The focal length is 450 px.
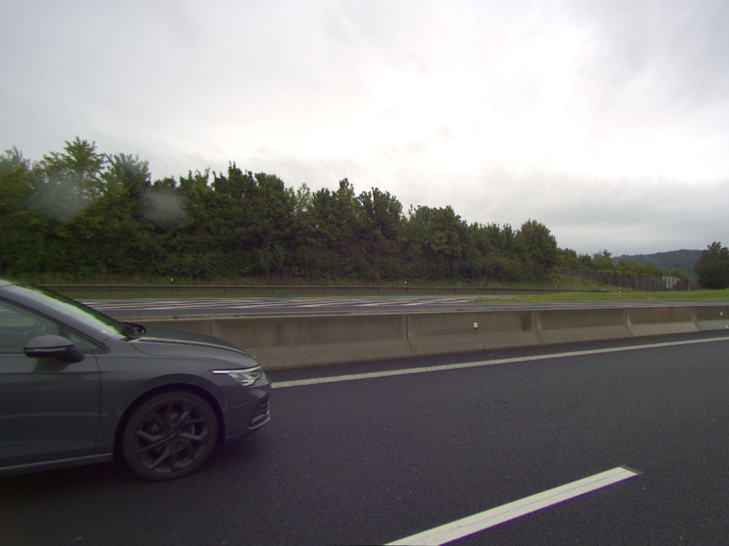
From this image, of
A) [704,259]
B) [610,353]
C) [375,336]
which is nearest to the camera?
[375,336]

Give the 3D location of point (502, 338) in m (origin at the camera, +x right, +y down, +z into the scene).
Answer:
(2.95, 1.35, 9.45)

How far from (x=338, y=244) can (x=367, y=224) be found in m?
7.72

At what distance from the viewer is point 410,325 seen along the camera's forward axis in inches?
334

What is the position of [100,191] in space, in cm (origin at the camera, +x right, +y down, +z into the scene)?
(-2373, -705, 4163)

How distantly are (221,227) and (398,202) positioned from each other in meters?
25.0

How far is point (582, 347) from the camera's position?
9.37 m

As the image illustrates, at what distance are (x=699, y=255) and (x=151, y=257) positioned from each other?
82.6 meters

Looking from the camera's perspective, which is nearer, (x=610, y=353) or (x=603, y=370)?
(x=603, y=370)

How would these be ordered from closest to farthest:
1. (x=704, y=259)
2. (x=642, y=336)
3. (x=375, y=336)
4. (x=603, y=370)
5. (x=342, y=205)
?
(x=603, y=370) → (x=375, y=336) → (x=642, y=336) → (x=342, y=205) → (x=704, y=259)

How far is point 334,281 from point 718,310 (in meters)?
36.3

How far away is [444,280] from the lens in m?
58.3

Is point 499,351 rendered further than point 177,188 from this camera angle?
No

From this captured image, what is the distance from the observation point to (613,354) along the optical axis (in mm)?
8697

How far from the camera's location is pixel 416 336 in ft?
27.8

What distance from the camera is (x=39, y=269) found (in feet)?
111

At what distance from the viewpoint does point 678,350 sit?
9.21 metres

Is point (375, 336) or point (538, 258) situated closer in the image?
point (375, 336)

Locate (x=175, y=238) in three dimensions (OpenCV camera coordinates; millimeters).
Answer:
(-16159, -2841, 39213)

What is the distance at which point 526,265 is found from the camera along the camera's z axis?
71.5 metres

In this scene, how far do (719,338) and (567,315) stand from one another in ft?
14.3

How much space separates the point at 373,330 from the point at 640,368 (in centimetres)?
450

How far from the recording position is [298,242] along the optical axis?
48.0 metres
